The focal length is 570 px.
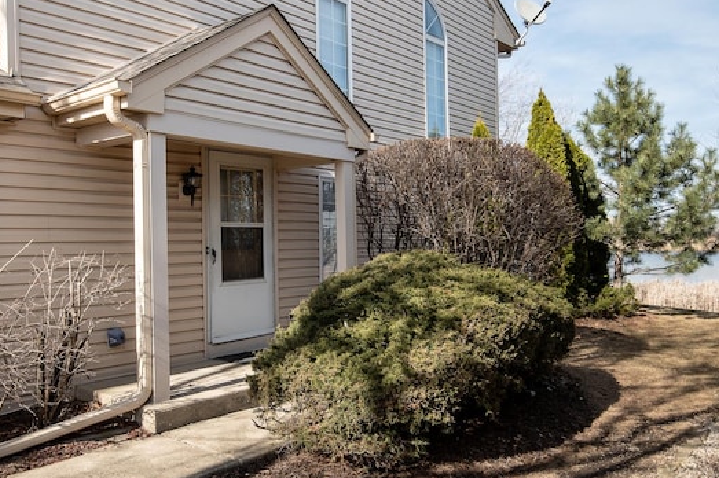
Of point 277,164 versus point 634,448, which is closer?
point 634,448

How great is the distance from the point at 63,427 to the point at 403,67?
7632mm

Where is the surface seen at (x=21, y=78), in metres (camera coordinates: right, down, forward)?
(-2.90, -1.38, 4.98)

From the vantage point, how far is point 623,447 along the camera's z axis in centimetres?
409

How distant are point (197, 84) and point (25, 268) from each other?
2.19 m

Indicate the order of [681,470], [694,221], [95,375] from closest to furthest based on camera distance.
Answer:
[681,470], [95,375], [694,221]

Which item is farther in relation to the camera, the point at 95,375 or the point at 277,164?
the point at 277,164

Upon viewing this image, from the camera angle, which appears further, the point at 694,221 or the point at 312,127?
the point at 694,221

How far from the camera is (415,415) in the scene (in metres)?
3.31

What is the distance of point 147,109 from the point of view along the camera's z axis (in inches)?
182

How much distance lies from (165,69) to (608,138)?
8367 millimetres

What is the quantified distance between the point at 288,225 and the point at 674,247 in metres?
6.91

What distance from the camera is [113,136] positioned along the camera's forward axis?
194 inches

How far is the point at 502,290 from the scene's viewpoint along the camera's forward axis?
4.24 meters

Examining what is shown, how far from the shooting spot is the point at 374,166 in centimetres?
758

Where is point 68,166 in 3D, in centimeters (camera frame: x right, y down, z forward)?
(-268, -66, 533)

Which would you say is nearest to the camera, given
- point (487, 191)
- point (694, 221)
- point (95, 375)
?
point (95, 375)

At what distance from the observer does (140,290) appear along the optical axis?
4.66 m

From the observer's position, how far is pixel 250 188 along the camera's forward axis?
698 cm

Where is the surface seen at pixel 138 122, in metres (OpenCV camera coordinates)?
(-1.78, -0.94, 4.66)

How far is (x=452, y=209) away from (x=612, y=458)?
360 centimetres

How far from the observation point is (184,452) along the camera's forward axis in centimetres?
401

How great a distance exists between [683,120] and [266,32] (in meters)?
7.91
